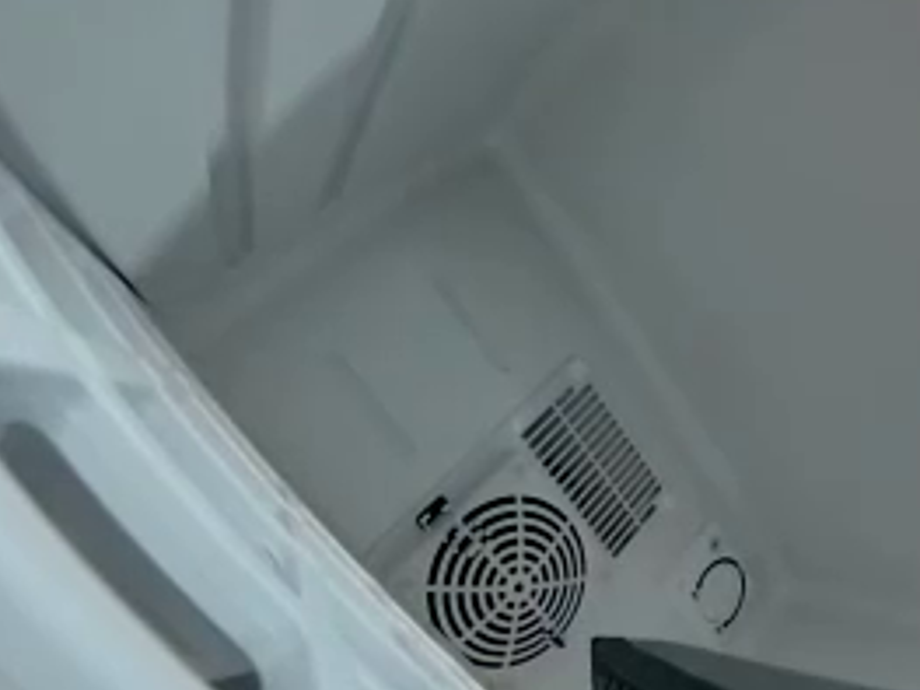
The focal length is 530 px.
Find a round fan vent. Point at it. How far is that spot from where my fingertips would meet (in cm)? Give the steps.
Where the fingertips would meet: at (512, 618), depth ≈ 11.0 cm
Round fan vent: at (512, 565), depth ≈ 22.4 cm
Forward = object depth - fingertip depth = 22.4 - 11.0 = 11.4 cm
Right of the fingertips ≈ 0.8 cm
Down from the fingertips ≈ 3.0 cm
Total distance = sqrt(forward^2 + right^2 + down^2) = sqrt(11.4^2 + 0.8^2 + 3.0^2) = 11.8 cm
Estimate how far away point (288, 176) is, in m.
0.133
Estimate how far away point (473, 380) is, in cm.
23.4
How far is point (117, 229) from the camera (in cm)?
9.2
